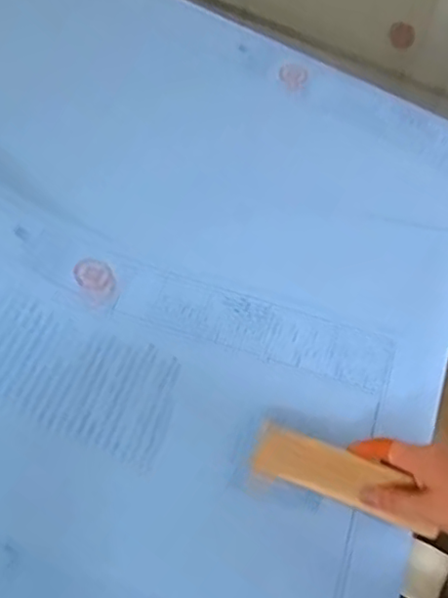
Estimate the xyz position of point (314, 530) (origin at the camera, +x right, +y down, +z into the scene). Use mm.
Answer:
(80, 203, 538)

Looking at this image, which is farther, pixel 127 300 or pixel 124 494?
pixel 127 300

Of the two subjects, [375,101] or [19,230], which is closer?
[19,230]

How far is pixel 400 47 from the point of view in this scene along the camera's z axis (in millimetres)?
1895

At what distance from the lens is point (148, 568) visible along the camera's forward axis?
20.21 inches

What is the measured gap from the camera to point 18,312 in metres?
0.624

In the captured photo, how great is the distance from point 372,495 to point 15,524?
302 mm

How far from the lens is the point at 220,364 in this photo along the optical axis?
2.091ft

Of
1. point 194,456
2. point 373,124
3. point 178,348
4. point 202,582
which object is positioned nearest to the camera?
point 202,582

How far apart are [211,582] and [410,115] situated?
0.667 m

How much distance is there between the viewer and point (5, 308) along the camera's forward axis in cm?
62.1

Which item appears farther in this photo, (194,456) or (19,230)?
(19,230)

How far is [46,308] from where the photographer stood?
2.083ft

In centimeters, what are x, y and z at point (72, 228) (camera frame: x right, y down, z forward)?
(-16.3, -7.4, 69.9)

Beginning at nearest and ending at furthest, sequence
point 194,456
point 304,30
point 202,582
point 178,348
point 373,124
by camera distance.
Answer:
point 202,582
point 194,456
point 178,348
point 373,124
point 304,30

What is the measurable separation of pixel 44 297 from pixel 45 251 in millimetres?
57

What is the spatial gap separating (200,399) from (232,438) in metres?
0.051

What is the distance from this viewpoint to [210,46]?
941mm

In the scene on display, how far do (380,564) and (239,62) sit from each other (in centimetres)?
69.7

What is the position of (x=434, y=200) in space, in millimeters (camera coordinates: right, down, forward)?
(271, -123, 841)

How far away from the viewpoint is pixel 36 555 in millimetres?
501

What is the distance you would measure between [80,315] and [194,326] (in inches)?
4.59

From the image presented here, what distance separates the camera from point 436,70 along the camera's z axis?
1902 millimetres
